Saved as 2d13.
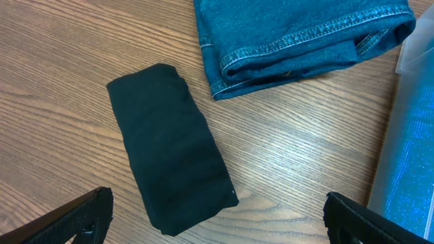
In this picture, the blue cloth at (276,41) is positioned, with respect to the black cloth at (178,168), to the right.
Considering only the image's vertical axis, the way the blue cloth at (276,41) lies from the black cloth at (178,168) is up.
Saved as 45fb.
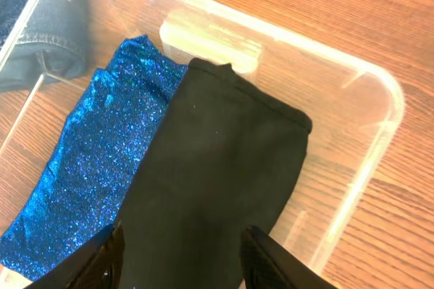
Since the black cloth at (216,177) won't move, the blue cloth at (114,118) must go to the right in the image to meet it.
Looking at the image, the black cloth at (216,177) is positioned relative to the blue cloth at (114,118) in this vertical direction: down.
